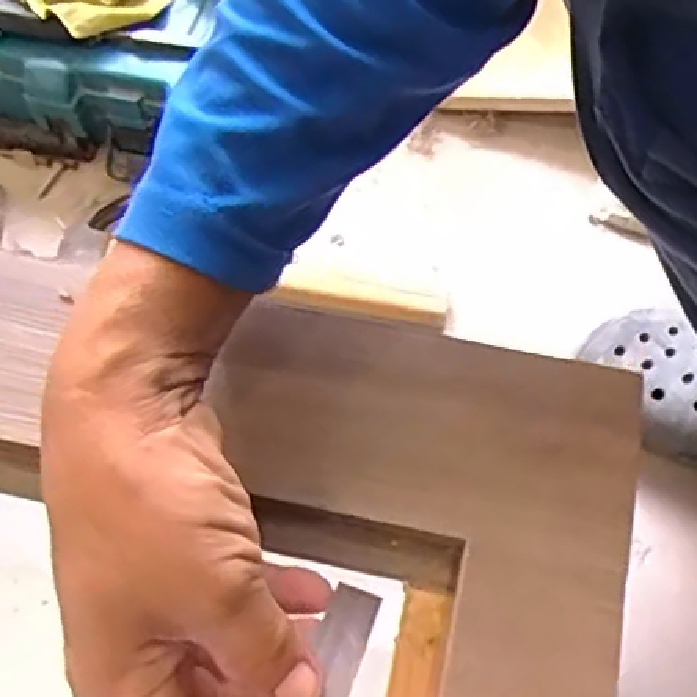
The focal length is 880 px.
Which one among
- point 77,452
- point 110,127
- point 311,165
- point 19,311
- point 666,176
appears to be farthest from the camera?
point 110,127

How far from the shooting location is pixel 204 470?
28.4 cm

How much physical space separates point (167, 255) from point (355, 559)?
0.508 feet

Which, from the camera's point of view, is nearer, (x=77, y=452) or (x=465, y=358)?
(x=77, y=452)

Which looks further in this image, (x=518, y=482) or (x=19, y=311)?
(x=19, y=311)

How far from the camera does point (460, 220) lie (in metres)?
0.734

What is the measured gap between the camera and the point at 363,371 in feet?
1.266

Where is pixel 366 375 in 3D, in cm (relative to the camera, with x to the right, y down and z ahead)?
(0.8, 1.1, 38.5)

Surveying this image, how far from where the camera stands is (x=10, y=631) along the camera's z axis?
58.0 cm

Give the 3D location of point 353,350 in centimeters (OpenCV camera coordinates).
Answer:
(0.3, 0.1, 39.2)

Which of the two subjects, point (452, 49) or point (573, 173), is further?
point (573, 173)

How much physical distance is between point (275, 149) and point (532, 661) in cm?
20.6

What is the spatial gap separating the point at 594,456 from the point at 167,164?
0.207m

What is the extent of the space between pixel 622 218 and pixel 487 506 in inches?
16.14

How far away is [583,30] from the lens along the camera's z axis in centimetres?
35.5

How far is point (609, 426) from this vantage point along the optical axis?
1.218 ft

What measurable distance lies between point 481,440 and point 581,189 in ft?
1.434

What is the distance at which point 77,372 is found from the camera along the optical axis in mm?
275

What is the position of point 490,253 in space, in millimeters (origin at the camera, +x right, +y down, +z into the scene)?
(123, -82, 752)

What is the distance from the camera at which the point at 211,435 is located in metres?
0.302

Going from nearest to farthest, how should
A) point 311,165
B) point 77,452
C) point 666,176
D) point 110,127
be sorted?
point 77,452 → point 311,165 → point 666,176 → point 110,127

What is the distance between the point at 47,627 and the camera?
0.580 meters

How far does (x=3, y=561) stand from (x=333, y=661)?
1.098 feet
